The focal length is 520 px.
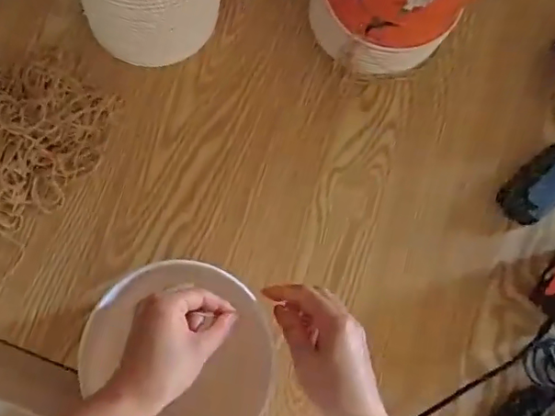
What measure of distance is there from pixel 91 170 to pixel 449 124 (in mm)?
436

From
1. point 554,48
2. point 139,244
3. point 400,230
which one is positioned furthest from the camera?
point 554,48

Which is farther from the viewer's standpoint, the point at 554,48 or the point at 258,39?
the point at 554,48

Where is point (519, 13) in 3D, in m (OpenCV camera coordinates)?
(0.312, -0.257, 0.720)

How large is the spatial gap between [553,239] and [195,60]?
0.468 meters

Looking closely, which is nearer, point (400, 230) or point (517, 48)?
point (400, 230)

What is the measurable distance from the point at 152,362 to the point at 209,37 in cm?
41.2

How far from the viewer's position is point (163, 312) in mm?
400

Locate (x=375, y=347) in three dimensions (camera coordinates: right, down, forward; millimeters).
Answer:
(102, 150, 595)

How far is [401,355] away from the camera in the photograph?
1.968 feet

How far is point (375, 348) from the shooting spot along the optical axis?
1.952 feet

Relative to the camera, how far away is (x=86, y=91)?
1.857 feet

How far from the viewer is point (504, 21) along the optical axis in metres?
0.716

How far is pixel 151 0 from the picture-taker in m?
0.543

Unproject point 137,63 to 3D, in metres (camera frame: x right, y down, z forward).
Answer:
(-0.170, -0.175, 0.602)

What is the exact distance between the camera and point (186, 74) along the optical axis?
24.37 inches

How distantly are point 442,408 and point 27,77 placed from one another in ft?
1.938

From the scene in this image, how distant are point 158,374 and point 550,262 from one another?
47.2 centimetres

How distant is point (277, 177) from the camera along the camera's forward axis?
619 millimetres

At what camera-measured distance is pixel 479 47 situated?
0.699 metres

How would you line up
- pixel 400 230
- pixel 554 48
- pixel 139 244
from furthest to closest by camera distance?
1. pixel 554 48
2. pixel 400 230
3. pixel 139 244

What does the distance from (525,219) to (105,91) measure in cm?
51.0

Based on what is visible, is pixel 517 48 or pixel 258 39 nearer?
pixel 258 39
